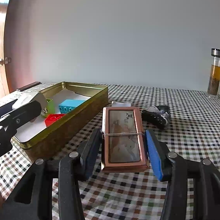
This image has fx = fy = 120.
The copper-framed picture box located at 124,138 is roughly 1.5 in across.
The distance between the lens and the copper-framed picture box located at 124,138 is 4.3 in.
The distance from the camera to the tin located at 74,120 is 8.4 in.
